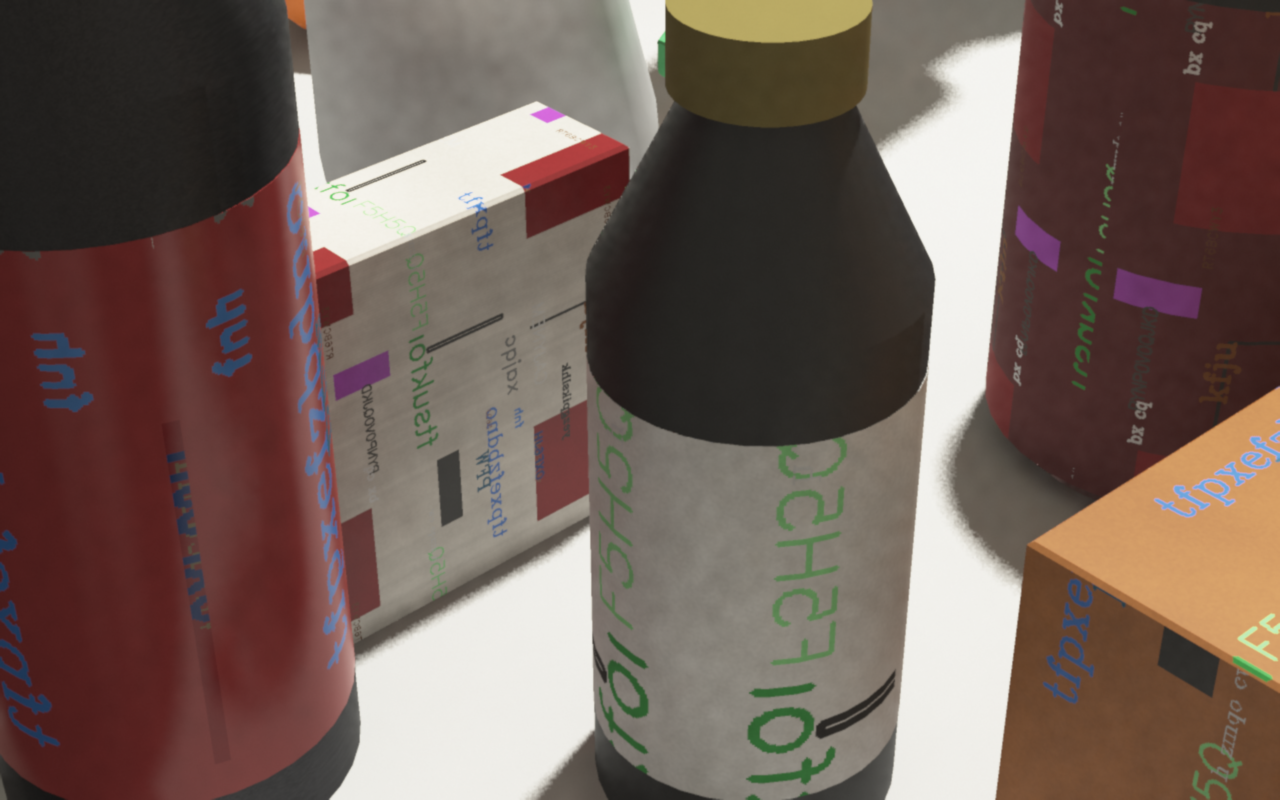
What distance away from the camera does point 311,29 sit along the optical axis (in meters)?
0.456

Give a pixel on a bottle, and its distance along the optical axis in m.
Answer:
[755,422], 0.310 m

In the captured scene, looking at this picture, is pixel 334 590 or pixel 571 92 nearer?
pixel 334 590

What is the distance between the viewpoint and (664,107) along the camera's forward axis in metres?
0.611

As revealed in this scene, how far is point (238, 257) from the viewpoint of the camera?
1.009 ft

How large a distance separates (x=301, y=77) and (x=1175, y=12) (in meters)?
0.321

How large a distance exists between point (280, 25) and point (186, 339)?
0.158 ft

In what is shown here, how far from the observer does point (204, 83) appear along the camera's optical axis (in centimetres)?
29.0

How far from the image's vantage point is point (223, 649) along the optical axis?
0.339 m

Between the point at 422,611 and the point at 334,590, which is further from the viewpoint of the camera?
the point at 422,611

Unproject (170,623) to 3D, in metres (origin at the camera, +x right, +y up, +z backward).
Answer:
(-0.074, -0.035, -0.331)

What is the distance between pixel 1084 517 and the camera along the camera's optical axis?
0.324 m

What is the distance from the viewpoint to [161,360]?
0.306 m

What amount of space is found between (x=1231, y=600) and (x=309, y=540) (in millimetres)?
147

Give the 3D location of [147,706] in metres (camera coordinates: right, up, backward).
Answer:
(-0.080, -0.050, -0.339)

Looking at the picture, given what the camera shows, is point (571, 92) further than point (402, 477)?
Yes

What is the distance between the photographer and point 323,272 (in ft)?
1.196

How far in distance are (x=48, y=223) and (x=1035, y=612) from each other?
0.158 metres
